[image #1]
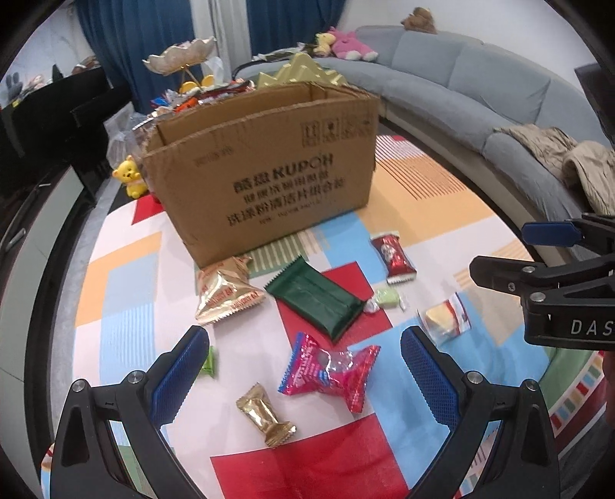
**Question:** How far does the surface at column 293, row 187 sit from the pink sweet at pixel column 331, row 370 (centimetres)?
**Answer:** 17.2 centimeters.

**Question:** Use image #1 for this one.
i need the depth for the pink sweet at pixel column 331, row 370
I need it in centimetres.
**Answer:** 16.0 centimeters.

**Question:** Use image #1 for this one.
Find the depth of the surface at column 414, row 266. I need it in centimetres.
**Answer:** 25.1 centimeters.

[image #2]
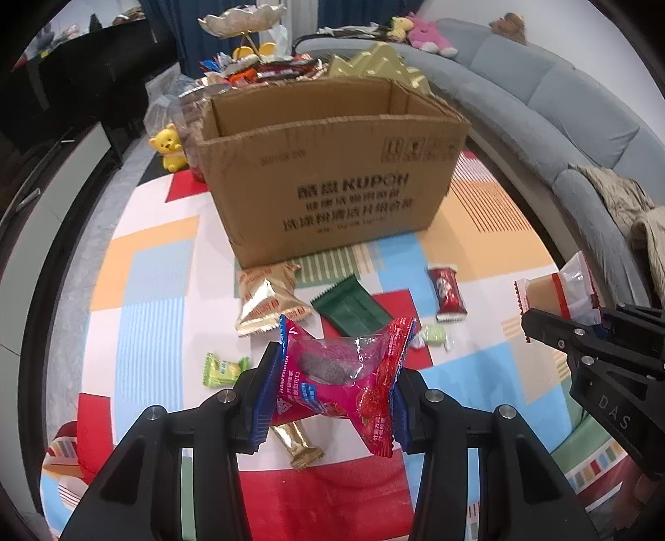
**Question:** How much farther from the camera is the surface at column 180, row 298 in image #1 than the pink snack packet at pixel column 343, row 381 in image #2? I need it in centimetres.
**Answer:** 15.0 centimeters.

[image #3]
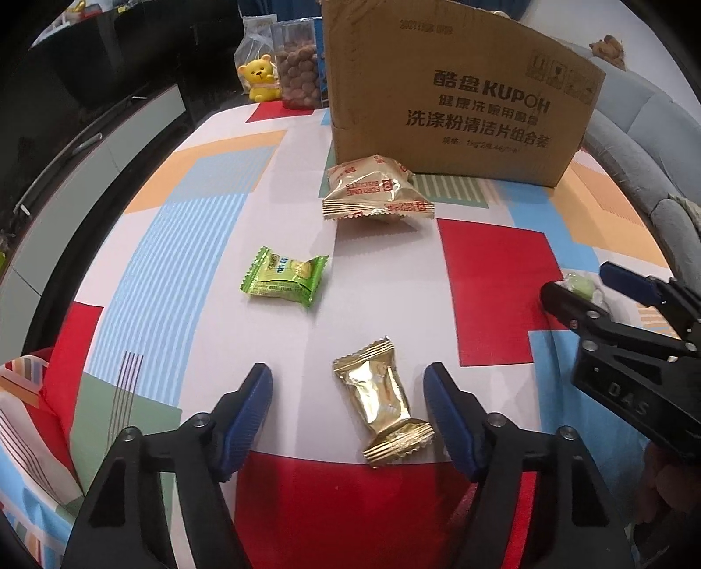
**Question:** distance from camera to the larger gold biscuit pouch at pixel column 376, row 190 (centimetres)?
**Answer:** 14.6 centimeters.

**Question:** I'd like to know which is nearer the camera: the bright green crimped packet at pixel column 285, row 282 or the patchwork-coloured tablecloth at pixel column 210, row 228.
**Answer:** The bright green crimped packet.

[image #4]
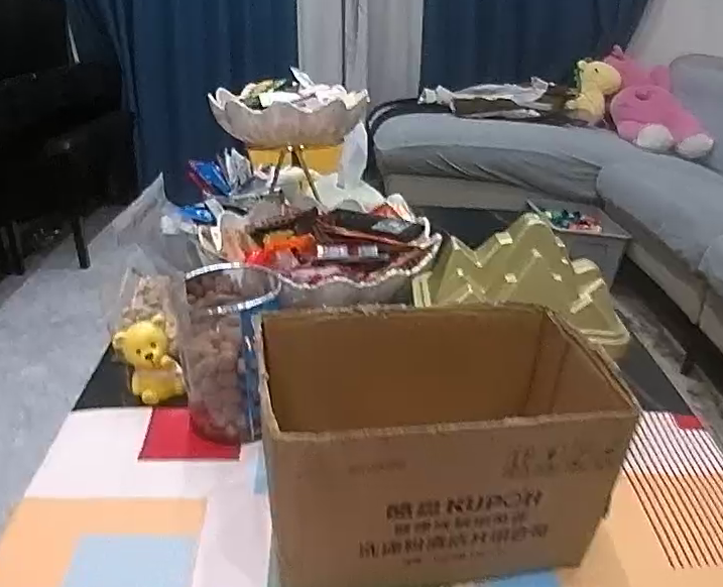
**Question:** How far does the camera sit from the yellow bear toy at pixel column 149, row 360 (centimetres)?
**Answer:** 59.4 centimeters.

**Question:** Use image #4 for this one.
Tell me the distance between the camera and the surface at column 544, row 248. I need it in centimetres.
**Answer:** 56.3 centimeters.

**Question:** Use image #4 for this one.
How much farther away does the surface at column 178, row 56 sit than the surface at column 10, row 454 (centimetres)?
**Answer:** 138.0 centimeters.

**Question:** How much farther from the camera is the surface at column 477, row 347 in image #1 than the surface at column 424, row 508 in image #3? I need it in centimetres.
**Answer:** 9.5 centimeters.

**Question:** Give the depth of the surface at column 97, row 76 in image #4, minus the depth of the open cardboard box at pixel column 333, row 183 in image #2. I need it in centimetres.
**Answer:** 214.4 centimeters.

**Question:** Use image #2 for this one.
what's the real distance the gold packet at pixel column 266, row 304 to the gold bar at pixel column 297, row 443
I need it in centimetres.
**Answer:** 12.0 centimeters.

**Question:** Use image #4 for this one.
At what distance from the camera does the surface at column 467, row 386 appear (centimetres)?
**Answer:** 50.5 centimeters.

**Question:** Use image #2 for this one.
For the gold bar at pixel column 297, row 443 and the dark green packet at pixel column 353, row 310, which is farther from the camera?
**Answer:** The dark green packet.

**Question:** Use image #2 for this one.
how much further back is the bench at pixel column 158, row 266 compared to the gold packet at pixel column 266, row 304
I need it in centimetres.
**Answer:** 5.8 centimeters.

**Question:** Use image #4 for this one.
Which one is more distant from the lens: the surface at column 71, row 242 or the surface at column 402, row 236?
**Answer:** The surface at column 71, row 242.

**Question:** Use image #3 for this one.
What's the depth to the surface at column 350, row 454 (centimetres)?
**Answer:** 10.5 centimeters.

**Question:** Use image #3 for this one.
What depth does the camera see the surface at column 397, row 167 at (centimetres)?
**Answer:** 17.0 centimeters.

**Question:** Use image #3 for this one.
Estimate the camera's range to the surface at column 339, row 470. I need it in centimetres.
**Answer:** 10.1 centimeters.

